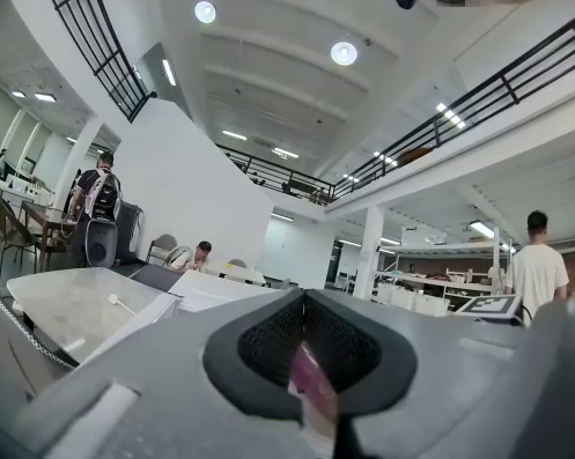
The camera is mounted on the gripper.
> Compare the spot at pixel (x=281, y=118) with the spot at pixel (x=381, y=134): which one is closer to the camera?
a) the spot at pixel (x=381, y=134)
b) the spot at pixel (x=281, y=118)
a
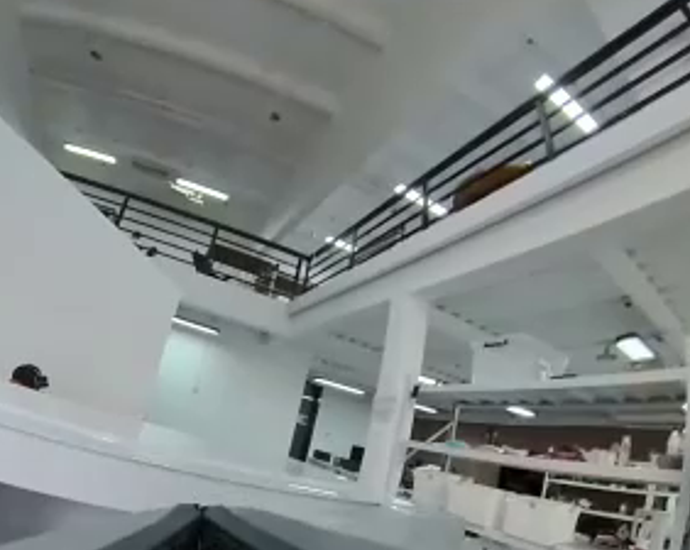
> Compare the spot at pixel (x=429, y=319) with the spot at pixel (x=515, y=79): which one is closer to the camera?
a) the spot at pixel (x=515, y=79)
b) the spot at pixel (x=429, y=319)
b
